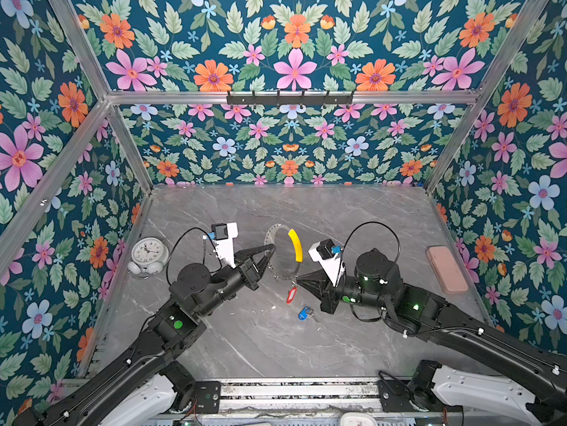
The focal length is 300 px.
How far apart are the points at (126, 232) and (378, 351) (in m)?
0.955
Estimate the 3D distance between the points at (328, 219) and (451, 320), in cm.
65.1
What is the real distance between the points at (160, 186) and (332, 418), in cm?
103.7
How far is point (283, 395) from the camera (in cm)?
76.8
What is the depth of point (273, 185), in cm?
125.6
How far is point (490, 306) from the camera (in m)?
0.937
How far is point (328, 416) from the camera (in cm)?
73.1
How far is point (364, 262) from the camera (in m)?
0.546
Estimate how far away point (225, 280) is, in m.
0.589
